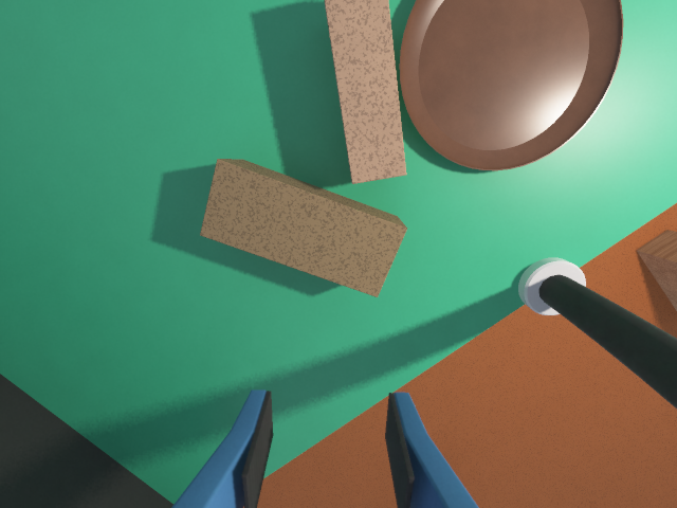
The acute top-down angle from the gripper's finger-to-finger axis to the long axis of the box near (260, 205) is 18°.
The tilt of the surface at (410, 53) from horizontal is 29°.
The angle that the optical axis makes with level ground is 73°.
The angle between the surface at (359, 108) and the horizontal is 0°.
